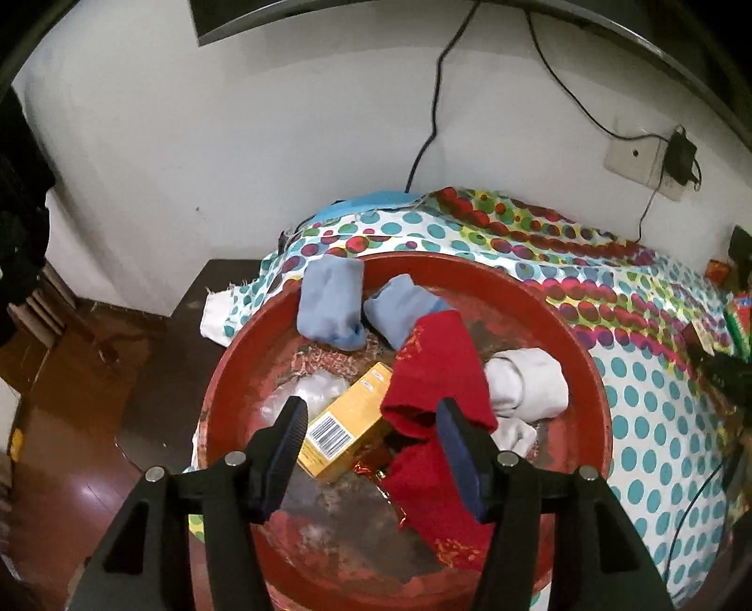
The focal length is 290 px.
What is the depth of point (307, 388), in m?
0.201
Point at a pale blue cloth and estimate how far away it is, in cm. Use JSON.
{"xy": [332, 281], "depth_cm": 23.1}
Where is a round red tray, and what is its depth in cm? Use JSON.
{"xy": [338, 552], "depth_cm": 16.1}
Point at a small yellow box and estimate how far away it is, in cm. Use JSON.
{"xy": [353, 421], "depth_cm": 17.4}
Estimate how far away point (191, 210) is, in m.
0.514
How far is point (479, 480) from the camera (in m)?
0.067
